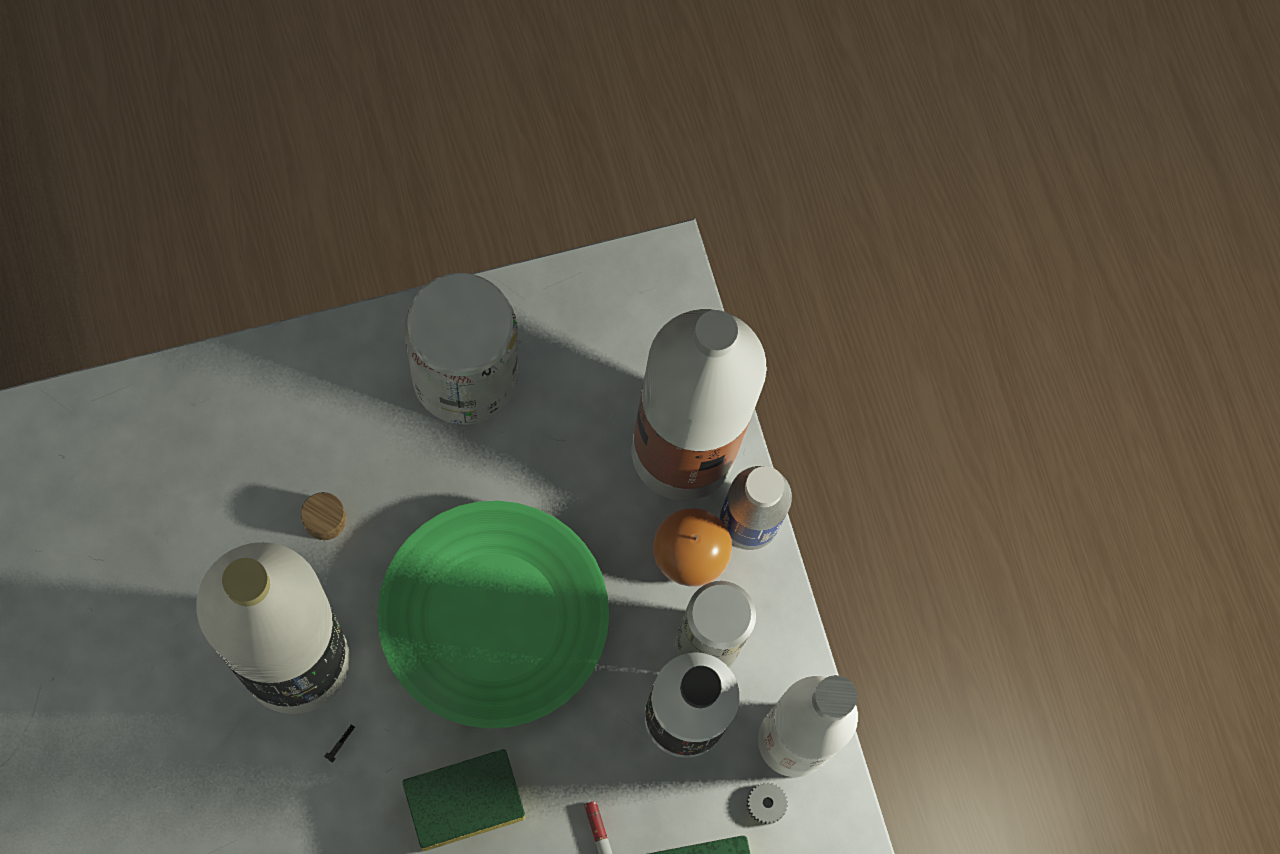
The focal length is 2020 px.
How far is the cylinder at x=323, y=516 from me, looking through this camera (feet)? Digits only. 5.4
How far is the bottle at x=691, y=704 away from the cylinder at x=323, y=516 (feet)? Digits only. 1.2
Quick one: the bottle at x=691, y=704 or the spot at x=1130, y=688, which is farther out from the camera? spot at x=1130, y=688
the depth at the can at x=717, y=622 (feet)? Digits only. 5.0
Depth to the gear at x=773, y=797, please. [feet] Digits only. 5.3
Depth reading at the spot at x=579, y=768 (feet)? Digits only. 5.4
What's the depth of the spot at x=867, y=234 in this frame (feet)? Digits only. 8.1
I'd like the distance from the camera to the spot at x=40, y=154. [feet] Digits only. 8.0
